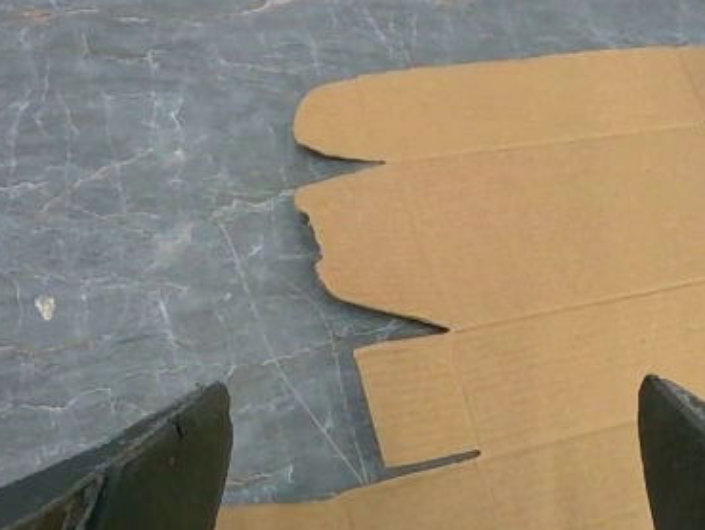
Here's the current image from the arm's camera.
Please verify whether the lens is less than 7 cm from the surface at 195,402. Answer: no
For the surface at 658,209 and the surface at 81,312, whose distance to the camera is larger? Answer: I'd go with the surface at 658,209.
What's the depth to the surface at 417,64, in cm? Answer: 37.6 cm.
